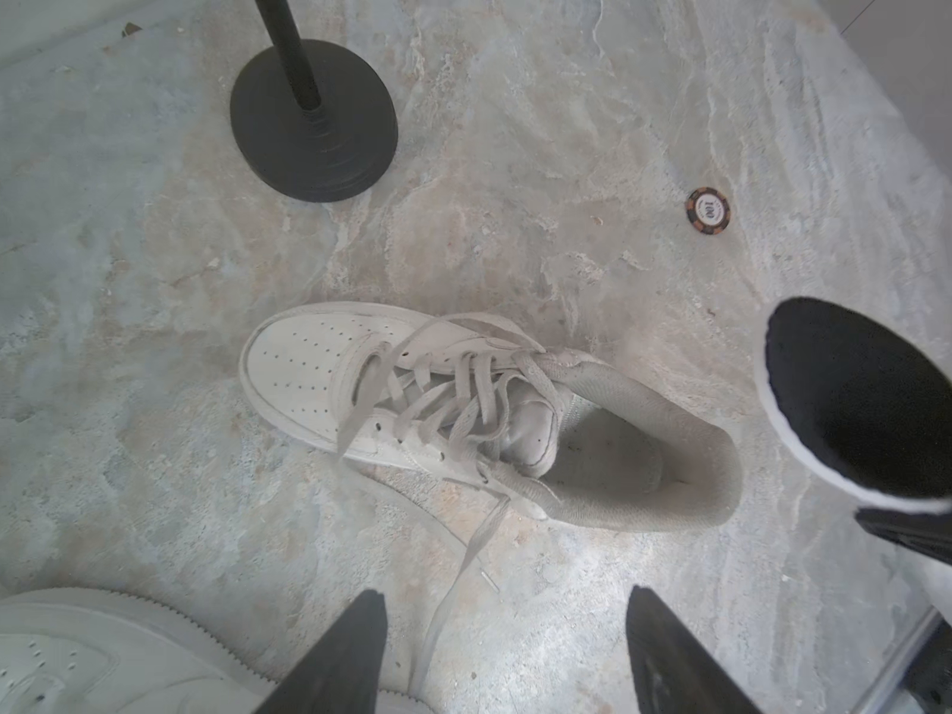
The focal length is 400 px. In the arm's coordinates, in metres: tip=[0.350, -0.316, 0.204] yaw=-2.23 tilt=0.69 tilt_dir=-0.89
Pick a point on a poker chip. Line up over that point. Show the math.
Poker chip: pixel (707, 212)
Going straight down, the gripper lands at: (459, 510)
Error right in the picture ≈ 0.203 m
Error up in the picture ≈ 0.223 m
Picture right, in the arm's axes = (cos(yaw), sin(yaw)) = (cos(-2.23), sin(-2.23)) = (-0.612, -0.790)
Picture up, in the arm's axes = (-sin(yaw), cos(yaw)) = (0.790, -0.612)
Move = error right × picture right + error up × picture up = 0.203 × (-0.612, -0.790) + 0.223 × (0.790, -0.612) = (0.052, -0.297) m
New position = tip + move = (0.350, -0.316) + (0.052, -0.297) = (0.402, -0.613) m
Length of the move = √(0.052² + (-0.297)²) = 0.302 m
Lined up to begin with (within 0.02 m)? 0.302 ≥ 0.02, so no
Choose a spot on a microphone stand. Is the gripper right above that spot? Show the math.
Microphone stand: pixel (313, 118)
Going straight down, the gripper lands at: (459, 510)
Error right in the picture ≈ -0.108 m
Error up in the picture ≈ 0.250 m
Picture right, in the arm's axes = (cos(yaw), sin(yaw)) = (cos(-2.23), sin(-2.23)) = (-0.612, -0.790)
Picture up, in the arm's axes = (-sin(yaw), cos(yaw)) = (0.790, -0.612)
Move = error right × picture right + error up × picture up = -0.108 × (-0.612, -0.790) + 0.250 × (0.790, -0.612) = (0.264, -0.068) m
New position = tip + move = (0.350, -0.316) + (0.264, -0.068) = (0.614, -0.384) m
Length of the move = √(0.264² + (-0.068)²) = 0.273 m
Lined up (within 0.02 m)? 0.273 ≥ 0.02, so no
